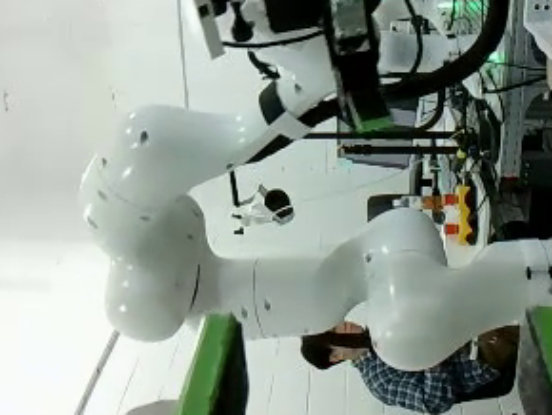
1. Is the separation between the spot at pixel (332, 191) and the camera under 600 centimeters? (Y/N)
Y
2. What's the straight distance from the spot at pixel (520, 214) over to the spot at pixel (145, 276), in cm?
179
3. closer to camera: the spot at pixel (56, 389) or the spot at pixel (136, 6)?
spot at pixel (56, 389)
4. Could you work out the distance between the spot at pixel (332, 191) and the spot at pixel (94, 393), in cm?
213
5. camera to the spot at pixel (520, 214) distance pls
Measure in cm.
229
